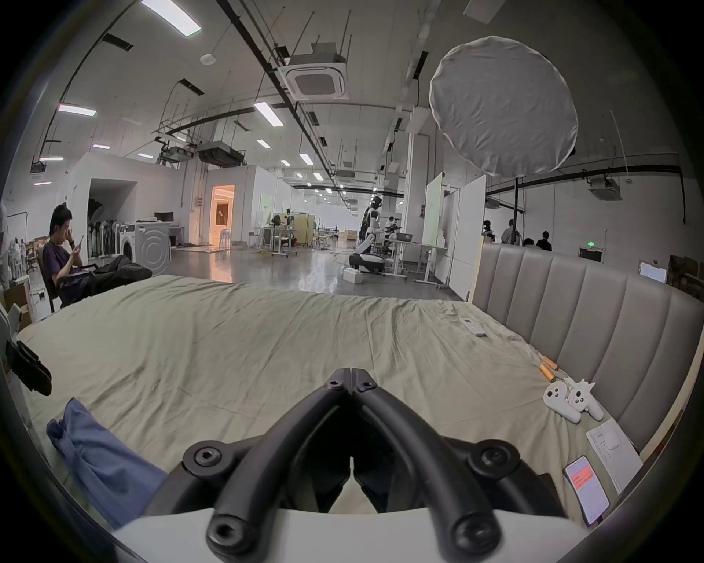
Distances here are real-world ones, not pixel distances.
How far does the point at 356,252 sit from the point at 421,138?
440.8cm

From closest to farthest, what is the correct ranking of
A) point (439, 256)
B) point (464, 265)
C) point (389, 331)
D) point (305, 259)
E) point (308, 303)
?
point (389, 331)
point (308, 303)
point (464, 265)
point (439, 256)
point (305, 259)

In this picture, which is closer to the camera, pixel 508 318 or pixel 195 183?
pixel 508 318

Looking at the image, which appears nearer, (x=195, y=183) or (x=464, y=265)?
(x=464, y=265)

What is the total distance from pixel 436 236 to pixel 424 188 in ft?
8.775

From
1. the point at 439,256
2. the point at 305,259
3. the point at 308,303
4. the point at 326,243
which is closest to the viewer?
the point at 308,303

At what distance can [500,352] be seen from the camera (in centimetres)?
54.3

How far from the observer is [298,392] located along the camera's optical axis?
36.8 cm

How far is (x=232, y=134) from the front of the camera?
17.076 ft

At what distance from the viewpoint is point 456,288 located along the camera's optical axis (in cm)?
301.0

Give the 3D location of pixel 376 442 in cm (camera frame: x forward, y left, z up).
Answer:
(6.6, -1.0, -6.4)

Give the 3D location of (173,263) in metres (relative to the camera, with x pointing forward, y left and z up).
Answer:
(3.662, 4.155, 0.429)

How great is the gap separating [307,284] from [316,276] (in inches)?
18.97

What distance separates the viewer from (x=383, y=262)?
4107mm

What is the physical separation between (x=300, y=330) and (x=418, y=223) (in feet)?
18.499

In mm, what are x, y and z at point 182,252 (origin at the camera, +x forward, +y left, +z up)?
(4892, 5138, 891)

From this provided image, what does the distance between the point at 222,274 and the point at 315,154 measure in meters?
6.037

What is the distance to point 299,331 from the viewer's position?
0.618 m

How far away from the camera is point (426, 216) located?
433.7 centimetres

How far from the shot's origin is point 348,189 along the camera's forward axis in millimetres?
7097

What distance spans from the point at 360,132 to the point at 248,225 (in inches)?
200.38

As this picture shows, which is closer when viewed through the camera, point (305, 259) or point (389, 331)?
point (389, 331)

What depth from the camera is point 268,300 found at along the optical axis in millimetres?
844
